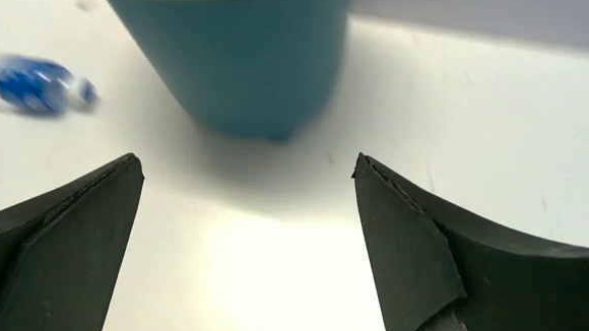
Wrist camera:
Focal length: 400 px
### If the gripper were to line up with the blue label @ (27, 83), would it shift left or right? Reply in plain English.
Going by the photo, left.

### Are the gripper fingertips closer than 2.2 in to the bin @ (238, 18)?
No

### Question for the scene: gripper goes 20 in ahead in its facing direction — is the blue label @ (27, 83) still beyond it?
No

